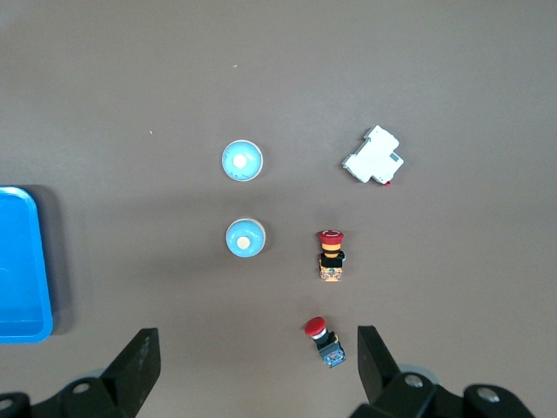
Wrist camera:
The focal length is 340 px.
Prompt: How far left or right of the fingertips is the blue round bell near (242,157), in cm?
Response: 4.2 cm left

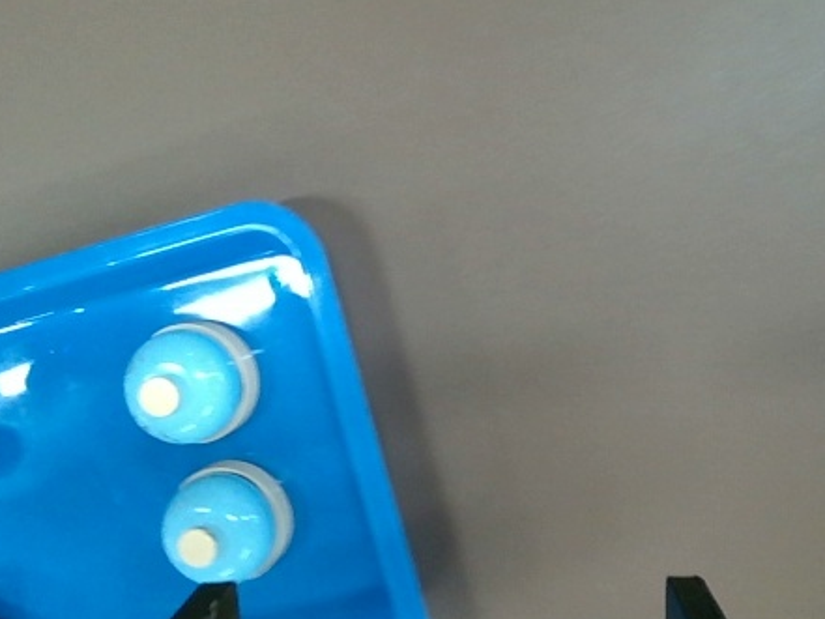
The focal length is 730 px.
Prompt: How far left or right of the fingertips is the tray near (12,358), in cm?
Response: 25.9 cm left

